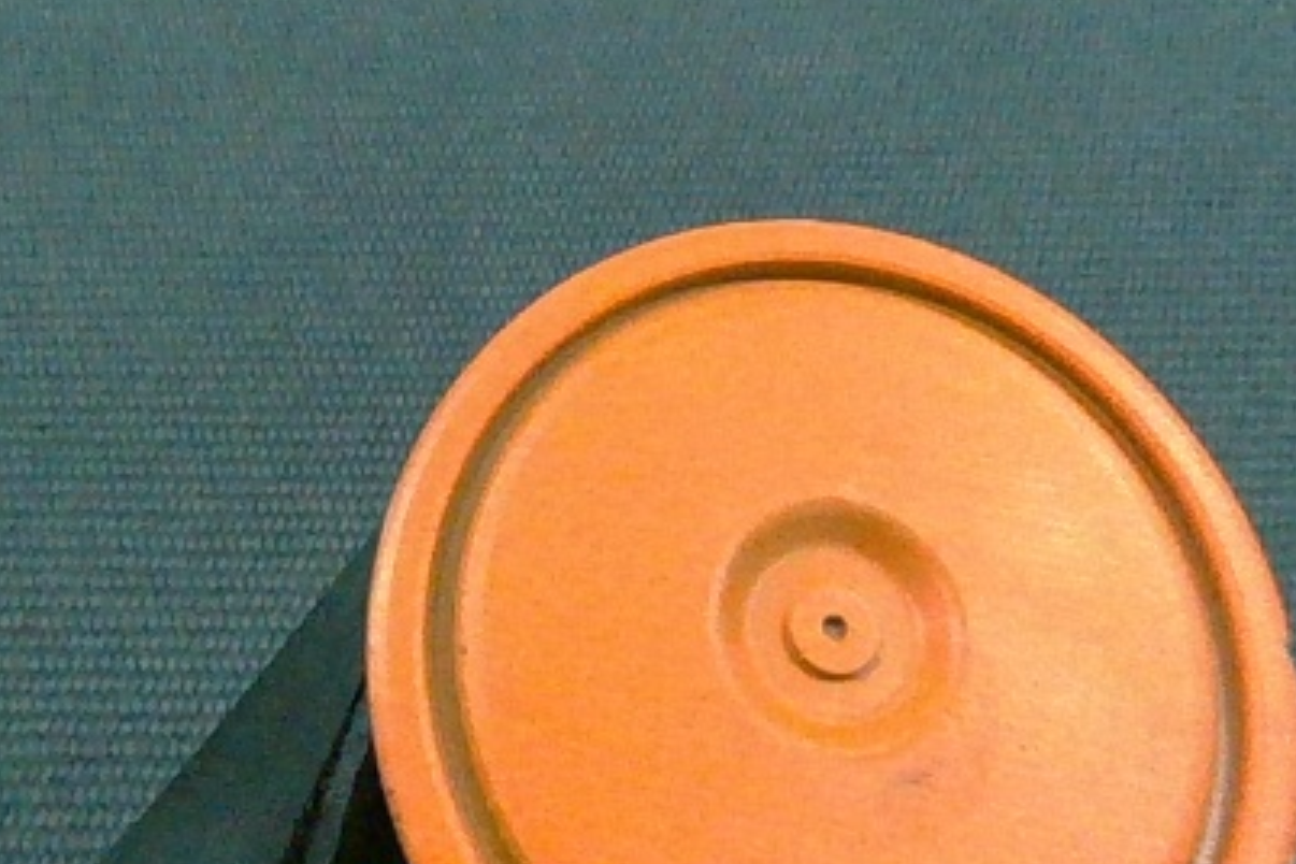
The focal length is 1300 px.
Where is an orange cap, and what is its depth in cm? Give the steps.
Location: (833, 623)
Endpoints: (372, 615), (1284, 615)
Size in the image = 1284 - 372 = 912 px
True size ≈ 4.8 cm
Depth = focal length * true size / size in the image = 1300 * 4.8 / 912 = 6.8 cm
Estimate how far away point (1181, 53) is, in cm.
22.1
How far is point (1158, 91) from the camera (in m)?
0.216
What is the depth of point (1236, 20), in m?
0.226
